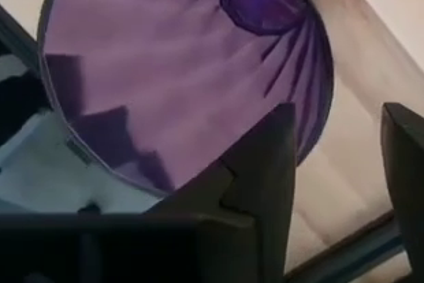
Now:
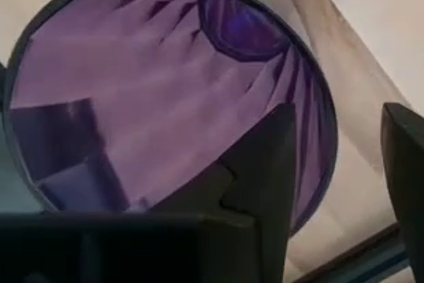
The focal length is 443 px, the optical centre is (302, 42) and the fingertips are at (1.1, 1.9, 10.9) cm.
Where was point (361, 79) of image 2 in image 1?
[375, 50]
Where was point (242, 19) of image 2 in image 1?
out of view
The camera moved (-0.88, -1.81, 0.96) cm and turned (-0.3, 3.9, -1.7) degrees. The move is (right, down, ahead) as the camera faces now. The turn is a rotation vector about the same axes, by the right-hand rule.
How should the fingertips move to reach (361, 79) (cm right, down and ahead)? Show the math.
Match in image 1: (375, 50)
Lens distortion: small
Without the rotation = (375, 50) rotated by (0.3, -3.9, 1.7) degrees = (344, 49)
Shift in y = 49 − 79 = -30 px
Pixels from centre = 49 − 42 = 7 px
Depth = (focal length × move down − pixels from centre × move ahead) ÷ shift = (443 × (-1.81) − 7 × 0.96) ÷ (-30) = (-801.83 − 6.72) ÷ (-30) = -808.55 ÷ (-30) = 27.0 cm
Right of the camera = (x − centre x) × depth ÷ focal length = (361 − 302) × 27.0 ÷ 443 = 3.6 cm
Down from the camera = (y − centre y) × depth ÷ focal length = (79 − 42) × 27.0 ÷ 443 = 2.3 cm
Offset = (right, down, depth) − fingertips = (3.6, 2.3, 27.0) − (1.1, 1.9, 10.9) = (2.5, 0.4, 16.1) cm
Is that point where the fingertips would close? no
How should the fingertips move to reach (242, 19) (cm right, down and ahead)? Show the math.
Match in image 1: out of view, so can't triangulate
Estimated depth ≈ 25.0 cm
Right of the camera = (x − centre x) × depth ÷ focal length = (242 − 302) × 25.0 ÷ 443 = -3.4 cm
Down from the camera = (y − centre y) × depth ÷ focal length = (19 − 42) × 25.0 ÷ 443 = -1.3 cm
Offset = (right, down, depth) − fingertips = (-3.4, -1.3, 25.0) − (1.1, 1.9, 10.9) = (-4.5, -3.2, 14.1) cm
Is that point where the fingertips would close? no
